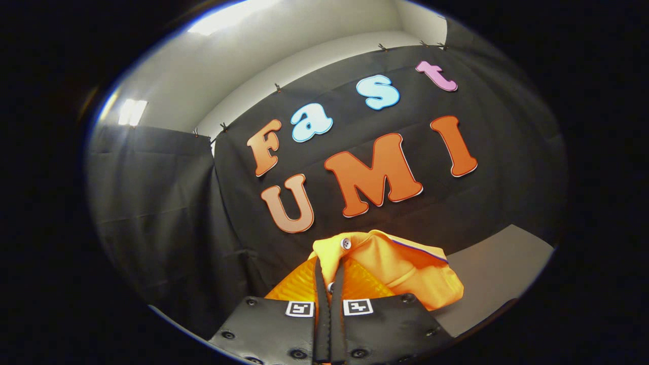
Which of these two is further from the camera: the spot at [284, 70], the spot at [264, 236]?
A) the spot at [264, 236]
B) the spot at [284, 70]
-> B
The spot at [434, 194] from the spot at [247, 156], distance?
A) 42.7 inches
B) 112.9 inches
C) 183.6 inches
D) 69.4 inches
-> A
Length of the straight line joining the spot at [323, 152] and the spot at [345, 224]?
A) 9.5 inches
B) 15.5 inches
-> B
